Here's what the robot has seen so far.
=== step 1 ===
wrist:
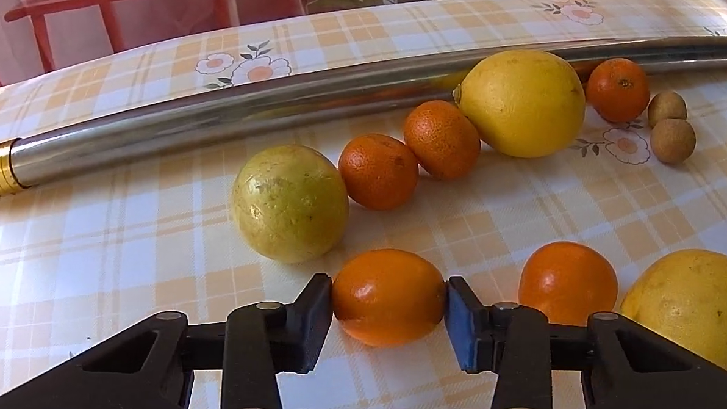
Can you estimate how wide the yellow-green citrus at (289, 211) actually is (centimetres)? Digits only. 4.7
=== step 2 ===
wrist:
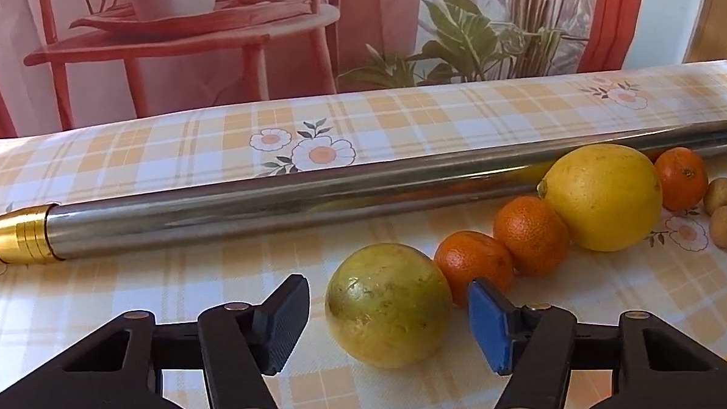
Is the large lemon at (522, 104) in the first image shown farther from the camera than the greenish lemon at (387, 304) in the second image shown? Yes.
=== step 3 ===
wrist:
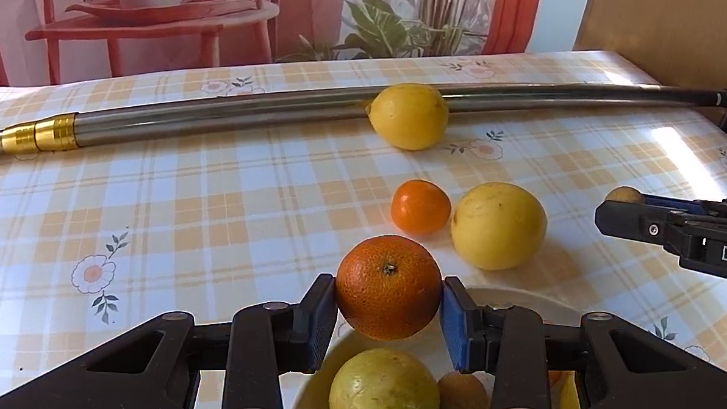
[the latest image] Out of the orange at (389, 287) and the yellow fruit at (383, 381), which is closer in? orange
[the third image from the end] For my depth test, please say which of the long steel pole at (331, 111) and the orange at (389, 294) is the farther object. long steel pole
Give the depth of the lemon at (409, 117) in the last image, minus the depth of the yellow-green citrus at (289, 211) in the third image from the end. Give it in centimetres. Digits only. 18.2
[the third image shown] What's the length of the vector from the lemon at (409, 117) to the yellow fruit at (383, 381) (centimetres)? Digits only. 21.8
